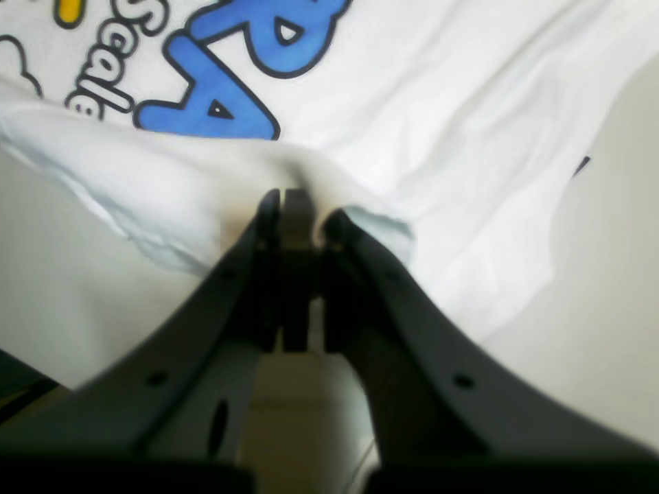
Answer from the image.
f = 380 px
Depth to point x=68, y=433, please. Tell me briefly.
That's 46 millimetres.
Depth to point x=585, y=282, please. Tell me briefly.
That's 199 millimetres.
Depth to point x=8, y=317, please. Tell me briefly.
That's 221 millimetres.
